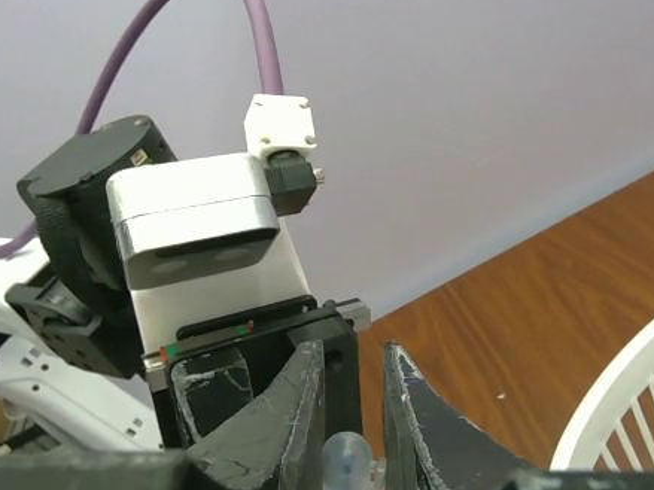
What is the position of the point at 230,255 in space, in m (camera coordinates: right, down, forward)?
(-0.027, 0.003, 0.167)

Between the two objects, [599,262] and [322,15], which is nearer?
[322,15]

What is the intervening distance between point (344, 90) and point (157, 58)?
20.8cm

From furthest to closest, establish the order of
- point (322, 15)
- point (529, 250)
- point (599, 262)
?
1. point (529, 250)
2. point (599, 262)
3. point (322, 15)

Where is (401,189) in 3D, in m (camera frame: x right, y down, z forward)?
(0.098, -0.071, 0.768)

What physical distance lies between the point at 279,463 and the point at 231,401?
0.346ft

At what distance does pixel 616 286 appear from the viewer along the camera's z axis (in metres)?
0.654

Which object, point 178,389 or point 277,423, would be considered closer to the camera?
point 277,423

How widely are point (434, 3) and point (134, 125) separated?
1.712 feet

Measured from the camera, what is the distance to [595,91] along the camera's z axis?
0.749m

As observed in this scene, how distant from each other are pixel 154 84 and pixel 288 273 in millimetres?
520

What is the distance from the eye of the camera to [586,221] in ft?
2.510

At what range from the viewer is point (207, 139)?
691 millimetres

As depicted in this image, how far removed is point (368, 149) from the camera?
734mm

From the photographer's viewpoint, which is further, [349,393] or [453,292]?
[453,292]

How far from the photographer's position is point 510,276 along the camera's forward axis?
0.753m

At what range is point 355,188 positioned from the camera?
756 mm

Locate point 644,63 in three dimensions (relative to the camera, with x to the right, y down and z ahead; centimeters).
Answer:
(40.7, -23.3, 74.2)

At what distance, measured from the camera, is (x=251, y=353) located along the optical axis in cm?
19.0

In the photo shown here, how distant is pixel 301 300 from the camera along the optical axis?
8.08 inches

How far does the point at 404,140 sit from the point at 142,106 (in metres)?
0.308

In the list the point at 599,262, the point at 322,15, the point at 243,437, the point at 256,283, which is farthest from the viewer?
the point at 599,262

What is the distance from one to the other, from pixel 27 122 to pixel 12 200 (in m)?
0.094
